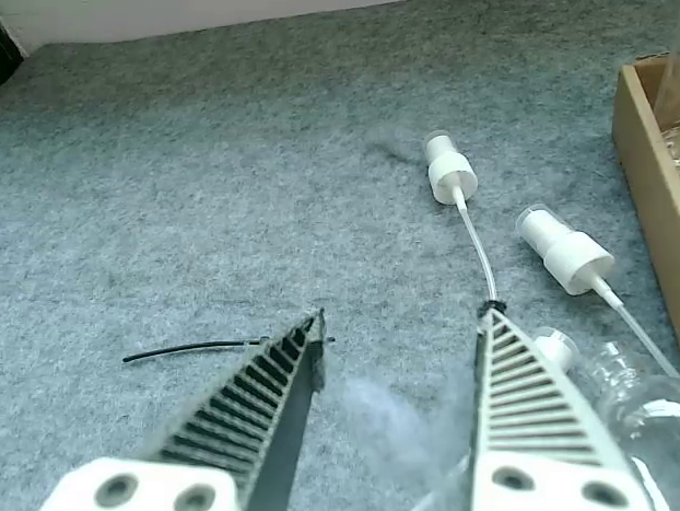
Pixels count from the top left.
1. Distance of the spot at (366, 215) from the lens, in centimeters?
27.2
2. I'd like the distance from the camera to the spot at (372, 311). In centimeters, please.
23.4
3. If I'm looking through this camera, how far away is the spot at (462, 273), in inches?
9.2
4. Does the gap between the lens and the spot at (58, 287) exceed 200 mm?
Yes
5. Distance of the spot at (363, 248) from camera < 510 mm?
Yes
